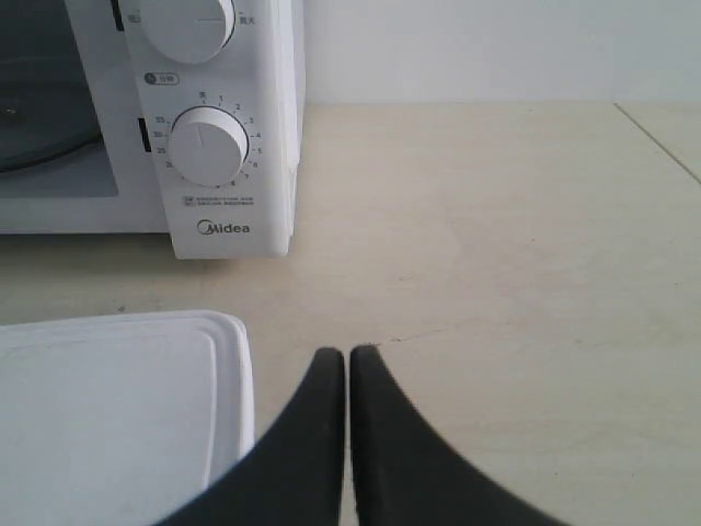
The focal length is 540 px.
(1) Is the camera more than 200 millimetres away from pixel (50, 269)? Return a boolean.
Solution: True
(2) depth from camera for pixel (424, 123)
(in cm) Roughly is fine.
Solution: 63 centimetres
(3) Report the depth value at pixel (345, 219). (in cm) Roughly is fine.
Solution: 47 centimetres
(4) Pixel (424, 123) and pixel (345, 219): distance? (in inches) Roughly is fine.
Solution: 9 inches
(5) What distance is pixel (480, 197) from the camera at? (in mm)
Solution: 499 millimetres
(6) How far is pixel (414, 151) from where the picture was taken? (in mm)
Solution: 573 millimetres
